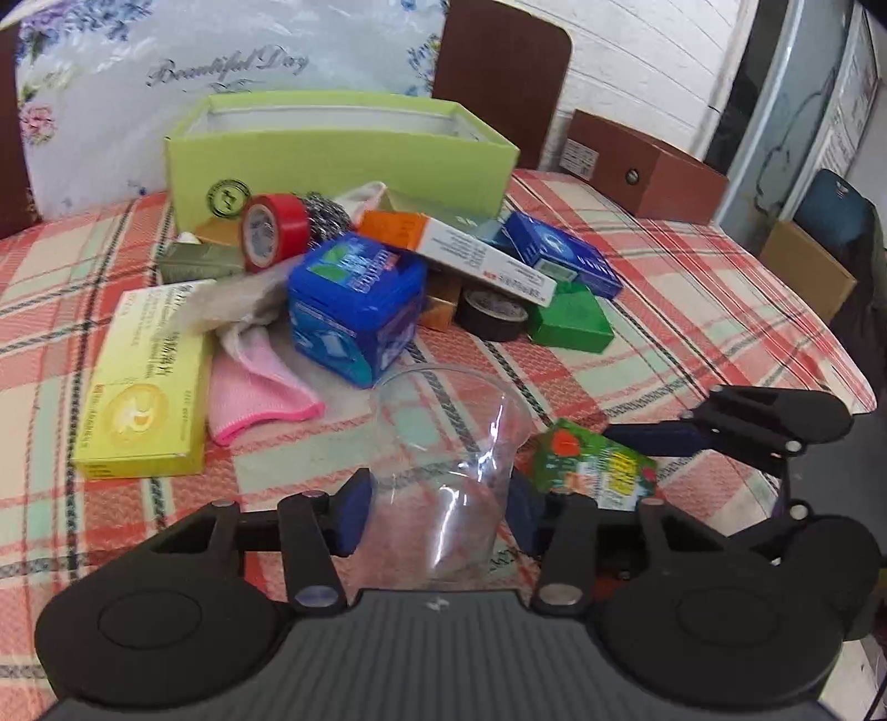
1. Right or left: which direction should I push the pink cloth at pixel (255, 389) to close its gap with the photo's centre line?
Right
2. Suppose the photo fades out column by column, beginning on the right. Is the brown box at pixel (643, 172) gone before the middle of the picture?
Yes
